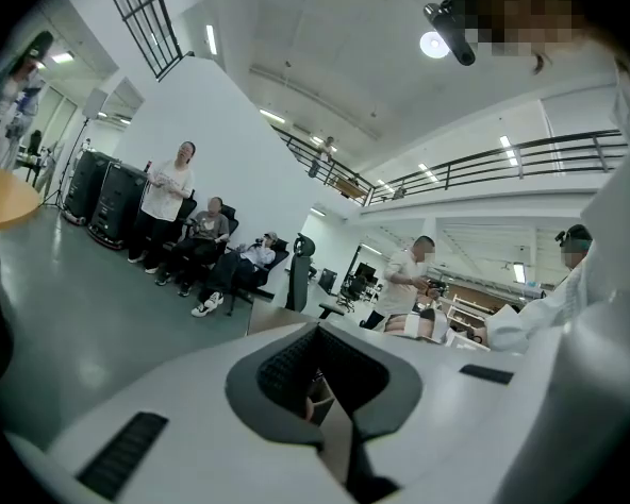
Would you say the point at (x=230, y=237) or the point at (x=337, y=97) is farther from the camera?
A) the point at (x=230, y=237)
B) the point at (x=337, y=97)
B
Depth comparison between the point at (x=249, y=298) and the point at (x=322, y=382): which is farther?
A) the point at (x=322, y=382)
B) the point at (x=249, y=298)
B
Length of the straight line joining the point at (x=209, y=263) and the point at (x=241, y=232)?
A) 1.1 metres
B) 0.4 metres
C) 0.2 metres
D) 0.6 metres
D
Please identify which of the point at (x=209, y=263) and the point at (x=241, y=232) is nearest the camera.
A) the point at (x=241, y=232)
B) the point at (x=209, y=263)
B
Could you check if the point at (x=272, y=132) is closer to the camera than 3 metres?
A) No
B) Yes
B
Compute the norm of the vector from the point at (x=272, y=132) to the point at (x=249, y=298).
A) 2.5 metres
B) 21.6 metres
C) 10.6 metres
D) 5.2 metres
A
